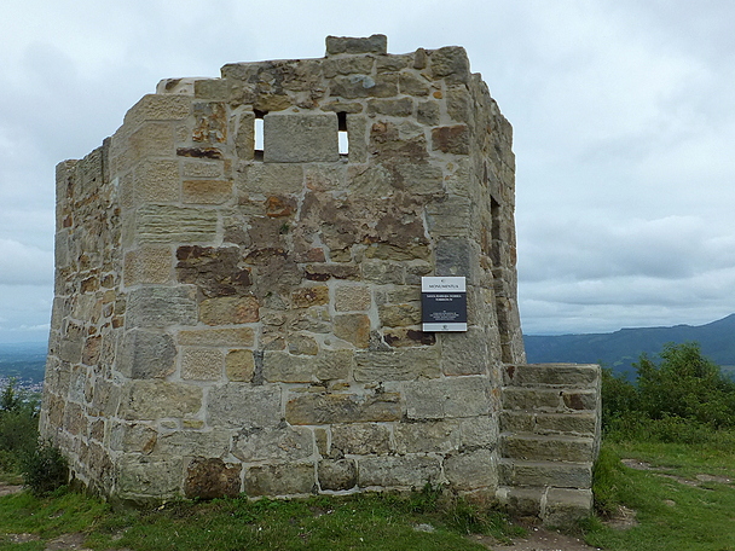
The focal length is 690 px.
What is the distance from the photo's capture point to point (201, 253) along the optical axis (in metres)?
5.79

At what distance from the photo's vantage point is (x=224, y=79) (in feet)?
19.7

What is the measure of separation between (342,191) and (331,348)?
1366mm

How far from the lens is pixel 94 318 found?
6643 mm

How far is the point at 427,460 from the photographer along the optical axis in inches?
230

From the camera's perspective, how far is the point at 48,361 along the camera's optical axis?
7.91 meters

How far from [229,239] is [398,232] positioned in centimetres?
147

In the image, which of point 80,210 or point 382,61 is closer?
point 382,61

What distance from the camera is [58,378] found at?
743cm

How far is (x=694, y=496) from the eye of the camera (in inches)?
282

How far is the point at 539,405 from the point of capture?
7020mm

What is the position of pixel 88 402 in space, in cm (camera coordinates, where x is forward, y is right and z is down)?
(643, -268, 123)

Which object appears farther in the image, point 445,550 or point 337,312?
point 337,312

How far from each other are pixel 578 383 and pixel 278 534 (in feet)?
12.3

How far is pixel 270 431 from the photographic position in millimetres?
5678

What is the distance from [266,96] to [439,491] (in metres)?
3.71

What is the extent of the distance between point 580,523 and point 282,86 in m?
4.49

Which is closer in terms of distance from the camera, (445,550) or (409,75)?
(445,550)

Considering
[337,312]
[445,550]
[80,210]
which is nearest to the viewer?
[445,550]

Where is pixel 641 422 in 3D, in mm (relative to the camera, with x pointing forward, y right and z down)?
(12273, 4819, 2596)

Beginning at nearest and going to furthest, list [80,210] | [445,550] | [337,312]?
[445,550]
[337,312]
[80,210]

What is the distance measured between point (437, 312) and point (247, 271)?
1673 mm

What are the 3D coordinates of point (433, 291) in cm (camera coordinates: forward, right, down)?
(598, 57, 14)
